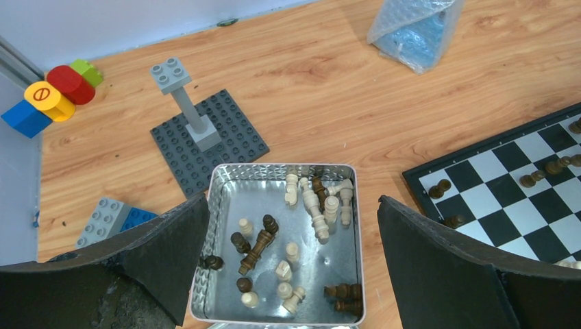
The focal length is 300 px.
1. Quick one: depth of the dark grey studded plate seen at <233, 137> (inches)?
16.5 inches
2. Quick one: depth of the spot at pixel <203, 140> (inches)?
15.4 inches
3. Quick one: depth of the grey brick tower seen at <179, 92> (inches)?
12.6 inches
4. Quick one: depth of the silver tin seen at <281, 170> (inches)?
14.5 inches
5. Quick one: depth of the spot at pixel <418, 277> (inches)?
4.0 inches
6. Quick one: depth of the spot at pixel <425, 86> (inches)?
17.8 inches
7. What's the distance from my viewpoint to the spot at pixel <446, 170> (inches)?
14.7 inches
